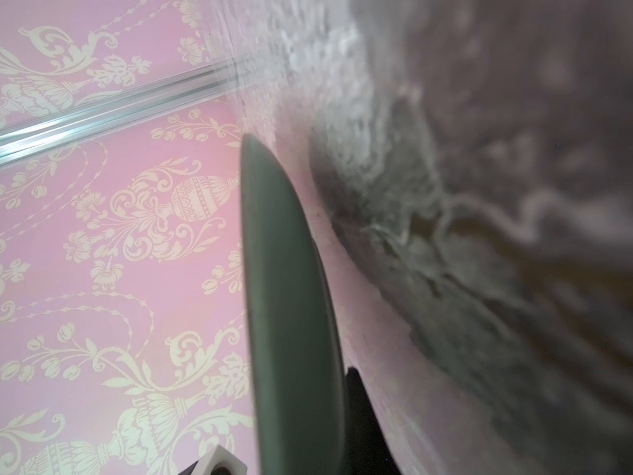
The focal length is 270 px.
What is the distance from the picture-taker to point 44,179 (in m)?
0.476

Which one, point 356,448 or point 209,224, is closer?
point 356,448

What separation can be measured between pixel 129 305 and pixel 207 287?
4.48 inches

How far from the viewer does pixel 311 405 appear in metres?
0.060

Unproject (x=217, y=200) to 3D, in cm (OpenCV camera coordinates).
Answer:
(-17.0, -6.1, 47.1)

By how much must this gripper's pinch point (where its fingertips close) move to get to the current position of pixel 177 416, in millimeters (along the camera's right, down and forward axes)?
(-193, 181, 285)

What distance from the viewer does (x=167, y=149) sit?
0.498 metres

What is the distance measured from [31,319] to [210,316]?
25.4 cm

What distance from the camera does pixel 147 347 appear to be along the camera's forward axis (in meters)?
0.404

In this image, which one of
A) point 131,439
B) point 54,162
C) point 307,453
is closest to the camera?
point 307,453

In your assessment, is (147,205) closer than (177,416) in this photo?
No

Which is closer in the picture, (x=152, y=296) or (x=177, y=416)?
(x=177, y=416)

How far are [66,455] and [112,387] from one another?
0.271ft

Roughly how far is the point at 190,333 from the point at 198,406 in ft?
0.304

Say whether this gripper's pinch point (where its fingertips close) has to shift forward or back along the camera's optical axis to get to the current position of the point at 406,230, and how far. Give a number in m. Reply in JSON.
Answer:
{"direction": "back", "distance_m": 0.053}

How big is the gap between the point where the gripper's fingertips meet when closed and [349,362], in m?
0.098

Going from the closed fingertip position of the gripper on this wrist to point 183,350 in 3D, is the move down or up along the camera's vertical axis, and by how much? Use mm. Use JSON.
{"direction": "down", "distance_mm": 106}

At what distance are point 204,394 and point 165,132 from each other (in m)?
0.426

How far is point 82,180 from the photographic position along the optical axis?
477 millimetres

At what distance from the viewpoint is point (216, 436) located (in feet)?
1.226

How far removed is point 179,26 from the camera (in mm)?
441

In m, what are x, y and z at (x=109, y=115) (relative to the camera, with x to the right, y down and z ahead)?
(-0.369, -0.205, 0.493)

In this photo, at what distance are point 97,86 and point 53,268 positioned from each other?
29.0cm

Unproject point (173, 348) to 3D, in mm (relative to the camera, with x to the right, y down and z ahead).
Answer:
(-207, 151, 404)

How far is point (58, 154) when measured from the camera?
0.490 metres

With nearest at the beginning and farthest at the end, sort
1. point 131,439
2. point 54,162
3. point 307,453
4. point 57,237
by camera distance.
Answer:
point 307,453
point 131,439
point 57,237
point 54,162

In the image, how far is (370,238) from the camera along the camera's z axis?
60 mm
